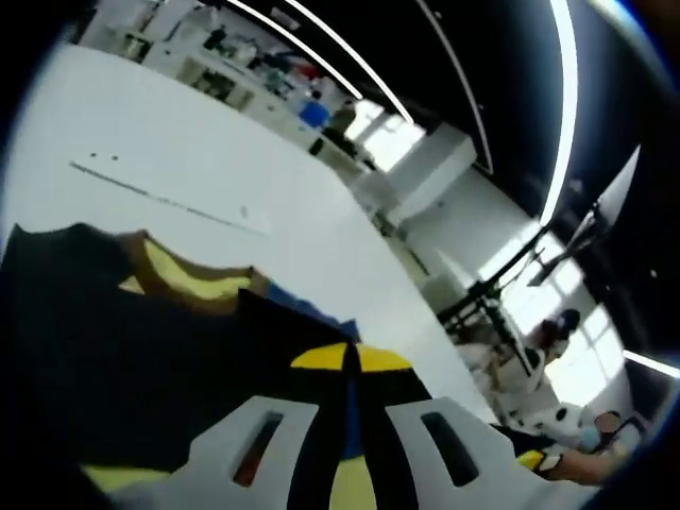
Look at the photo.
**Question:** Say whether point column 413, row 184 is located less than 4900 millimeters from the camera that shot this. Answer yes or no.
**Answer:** Yes.

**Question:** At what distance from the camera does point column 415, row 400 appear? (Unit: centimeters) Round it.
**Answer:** 6 centimeters.

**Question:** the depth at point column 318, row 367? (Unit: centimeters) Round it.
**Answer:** 9 centimeters.

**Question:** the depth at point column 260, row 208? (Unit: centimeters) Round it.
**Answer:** 31 centimeters.

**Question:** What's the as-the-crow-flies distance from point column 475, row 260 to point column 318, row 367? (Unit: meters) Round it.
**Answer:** 4.35 meters.

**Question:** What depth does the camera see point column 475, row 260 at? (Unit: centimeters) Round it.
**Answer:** 373 centimeters.

